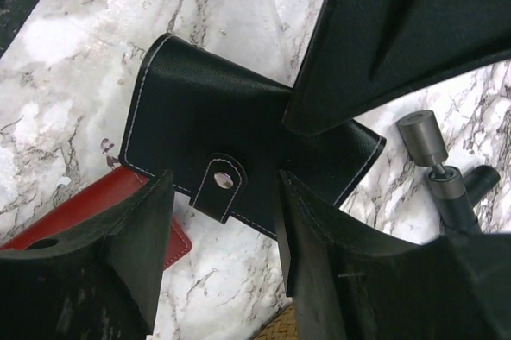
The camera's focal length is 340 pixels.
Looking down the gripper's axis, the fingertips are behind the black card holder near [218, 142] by 1.3 centimetres.
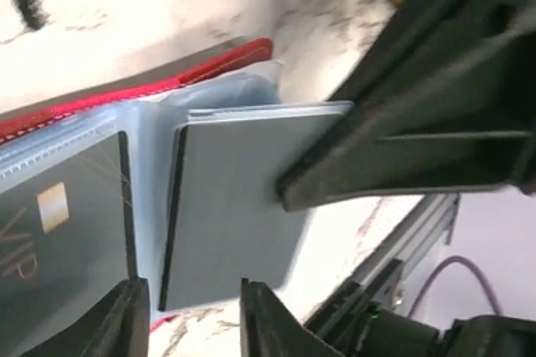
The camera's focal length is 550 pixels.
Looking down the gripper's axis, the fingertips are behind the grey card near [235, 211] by 4.1 centimetres.
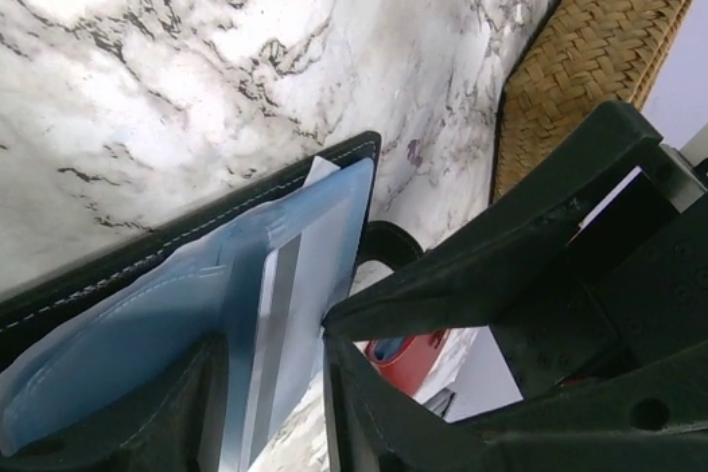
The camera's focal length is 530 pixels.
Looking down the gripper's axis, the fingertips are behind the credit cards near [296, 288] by 1.9 centimetres.
